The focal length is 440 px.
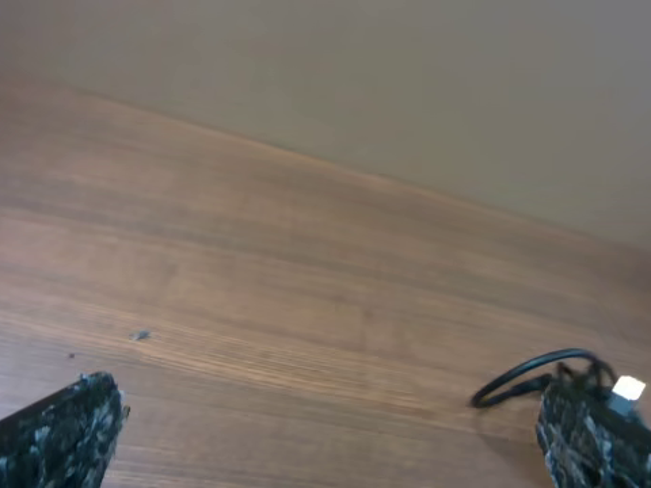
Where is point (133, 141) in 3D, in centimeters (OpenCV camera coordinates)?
(-22.1, -11.8, 51.1)

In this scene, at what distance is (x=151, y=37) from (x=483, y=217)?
1.601ft

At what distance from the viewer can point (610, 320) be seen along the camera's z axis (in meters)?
0.490

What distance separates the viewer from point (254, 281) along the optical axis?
381 mm

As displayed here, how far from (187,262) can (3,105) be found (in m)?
0.319

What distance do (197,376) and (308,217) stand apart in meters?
0.234

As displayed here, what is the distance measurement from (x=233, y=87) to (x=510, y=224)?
0.421 metres

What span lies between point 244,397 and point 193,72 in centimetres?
43.3

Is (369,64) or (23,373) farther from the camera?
(369,64)

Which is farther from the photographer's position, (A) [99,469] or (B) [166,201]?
(B) [166,201]

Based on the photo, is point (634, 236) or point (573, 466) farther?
point (634, 236)

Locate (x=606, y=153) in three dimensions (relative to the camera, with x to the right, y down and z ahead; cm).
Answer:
(38.9, -12.5, 59.5)

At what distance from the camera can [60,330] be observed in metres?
0.291

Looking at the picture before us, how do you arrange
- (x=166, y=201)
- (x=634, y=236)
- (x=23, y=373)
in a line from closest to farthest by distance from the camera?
(x=23, y=373) < (x=166, y=201) < (x=634, y=236)

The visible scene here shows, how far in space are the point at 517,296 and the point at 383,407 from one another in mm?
243

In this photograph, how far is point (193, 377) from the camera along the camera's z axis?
291 mm

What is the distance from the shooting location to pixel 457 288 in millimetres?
456

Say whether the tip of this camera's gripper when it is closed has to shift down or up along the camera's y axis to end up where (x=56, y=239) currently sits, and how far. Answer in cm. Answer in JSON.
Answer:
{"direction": "up", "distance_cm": 3.8}

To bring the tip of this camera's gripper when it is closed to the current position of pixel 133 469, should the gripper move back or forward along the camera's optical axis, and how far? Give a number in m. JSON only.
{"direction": "forward", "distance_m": 0.141}

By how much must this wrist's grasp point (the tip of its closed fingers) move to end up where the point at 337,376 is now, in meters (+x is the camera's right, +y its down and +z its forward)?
(0.007, 0.063, 0.228)

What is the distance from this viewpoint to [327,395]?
0.308 metres

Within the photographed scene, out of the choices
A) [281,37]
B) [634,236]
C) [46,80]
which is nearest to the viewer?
[281,37]

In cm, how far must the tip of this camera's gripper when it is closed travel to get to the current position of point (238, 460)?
19.3

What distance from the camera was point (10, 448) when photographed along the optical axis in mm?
64

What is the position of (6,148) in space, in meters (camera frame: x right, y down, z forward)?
(-0.312, -0.093, 0.433)

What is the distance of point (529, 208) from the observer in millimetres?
649

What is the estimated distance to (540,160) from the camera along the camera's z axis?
605mm
